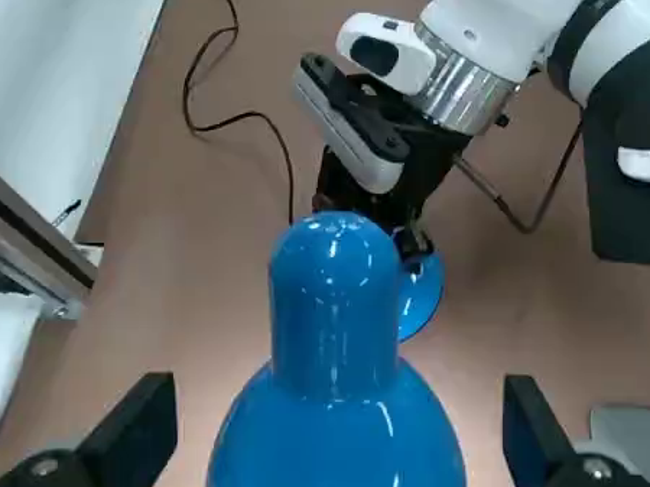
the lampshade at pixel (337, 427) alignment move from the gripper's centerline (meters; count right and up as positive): (-0.002, -0.017)
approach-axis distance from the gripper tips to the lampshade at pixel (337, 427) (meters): 0.007
